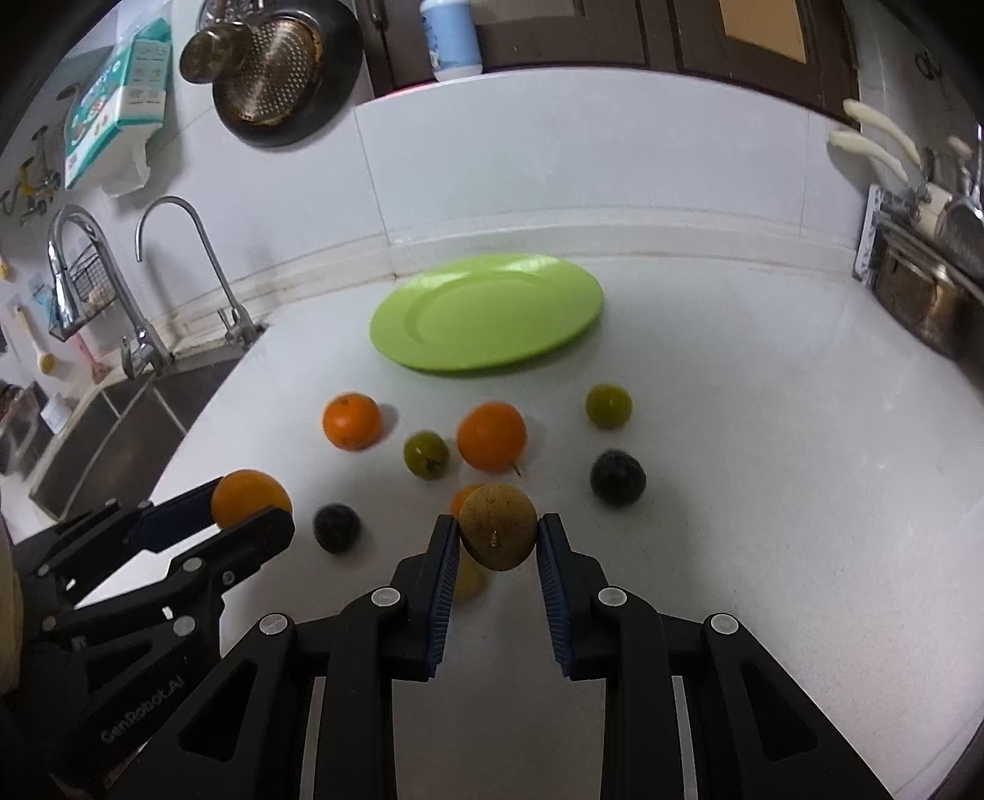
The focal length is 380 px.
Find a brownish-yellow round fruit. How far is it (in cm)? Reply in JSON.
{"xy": [497, 517], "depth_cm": 11.1}
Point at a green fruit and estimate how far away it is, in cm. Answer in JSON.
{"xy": [425, 451], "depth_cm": 21.2}
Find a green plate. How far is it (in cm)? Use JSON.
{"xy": [480, 312], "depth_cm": 35.4}
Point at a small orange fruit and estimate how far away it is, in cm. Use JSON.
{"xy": [350, 420], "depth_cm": 23.5}
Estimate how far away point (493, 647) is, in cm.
15.1
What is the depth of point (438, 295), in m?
0.391
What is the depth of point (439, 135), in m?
0.348
